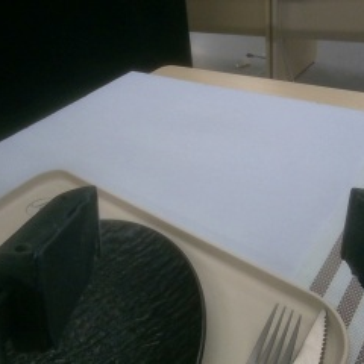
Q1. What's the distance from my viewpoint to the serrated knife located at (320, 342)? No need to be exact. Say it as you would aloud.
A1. Two hundred seven millimetres

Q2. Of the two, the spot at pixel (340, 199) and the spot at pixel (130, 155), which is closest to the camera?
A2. The spot at pixel (340, 199)

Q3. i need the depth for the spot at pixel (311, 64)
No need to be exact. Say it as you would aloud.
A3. Two thousand three hundred forty millimetres

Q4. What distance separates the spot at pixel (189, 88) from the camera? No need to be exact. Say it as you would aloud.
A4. Five hundred sixty-six millimetres

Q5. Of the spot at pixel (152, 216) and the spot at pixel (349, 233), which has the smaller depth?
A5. The spot at pixel (349, 233)

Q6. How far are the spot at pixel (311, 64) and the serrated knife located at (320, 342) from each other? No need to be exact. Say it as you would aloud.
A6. Two thousand four hundred eighty-three millimetres

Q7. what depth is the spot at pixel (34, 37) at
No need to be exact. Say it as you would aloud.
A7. One thousand thirty-five millimetres

